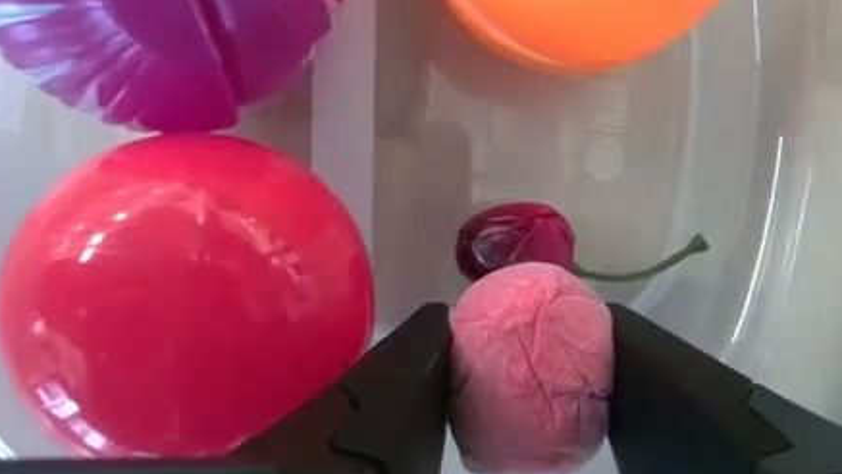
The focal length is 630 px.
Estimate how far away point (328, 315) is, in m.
0.088
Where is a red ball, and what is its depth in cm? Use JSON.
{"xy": [185, 291], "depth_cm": 8.4}
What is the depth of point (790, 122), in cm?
13.5
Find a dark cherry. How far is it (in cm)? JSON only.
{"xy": [511, 236], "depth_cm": 11.4}
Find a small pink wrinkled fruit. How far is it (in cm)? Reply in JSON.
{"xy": [526, 380], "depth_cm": 8.7}
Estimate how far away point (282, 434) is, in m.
0.062
